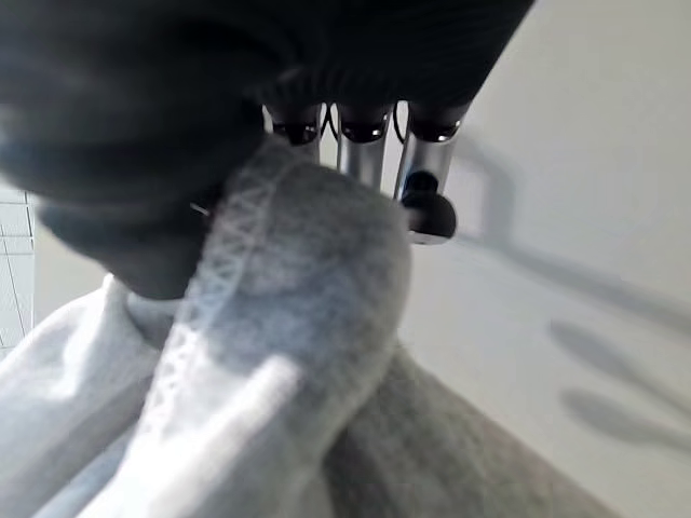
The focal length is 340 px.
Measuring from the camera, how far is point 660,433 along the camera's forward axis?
31.5 centimetres

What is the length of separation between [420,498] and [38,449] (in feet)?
0.29

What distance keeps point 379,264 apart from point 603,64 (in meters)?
0.36

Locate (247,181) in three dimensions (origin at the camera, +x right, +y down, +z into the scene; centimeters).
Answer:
(-1.7, -1.9, 7.0)

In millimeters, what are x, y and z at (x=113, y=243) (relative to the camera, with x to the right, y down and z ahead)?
(-42, -6, 68)

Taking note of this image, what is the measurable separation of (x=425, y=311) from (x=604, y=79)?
0.886ft

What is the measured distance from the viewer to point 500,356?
37.6 cm

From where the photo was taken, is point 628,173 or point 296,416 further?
point 628,173

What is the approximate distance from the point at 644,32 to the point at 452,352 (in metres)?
0.34

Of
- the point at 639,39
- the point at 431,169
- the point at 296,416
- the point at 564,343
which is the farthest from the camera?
the point at 564,343

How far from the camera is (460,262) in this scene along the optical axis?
37.8 cm

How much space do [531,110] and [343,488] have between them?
37.2 cm

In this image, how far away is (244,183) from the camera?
7.0 cm

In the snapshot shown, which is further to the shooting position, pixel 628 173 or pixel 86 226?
pixel 628 173

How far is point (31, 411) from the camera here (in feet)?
0.27

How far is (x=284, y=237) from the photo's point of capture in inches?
2.67

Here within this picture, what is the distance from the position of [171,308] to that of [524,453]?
0.09 metres

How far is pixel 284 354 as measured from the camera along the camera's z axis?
6.3cm

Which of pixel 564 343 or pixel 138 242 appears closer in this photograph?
pixel 138 242

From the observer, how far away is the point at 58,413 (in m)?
0.08

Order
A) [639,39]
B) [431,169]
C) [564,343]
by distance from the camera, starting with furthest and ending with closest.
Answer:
[564,343] > [639,39] > [431,169]

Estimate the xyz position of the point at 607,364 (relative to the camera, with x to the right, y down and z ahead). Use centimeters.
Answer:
(26.7, 8.5, 32.7)

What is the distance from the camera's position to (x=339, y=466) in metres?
0.07
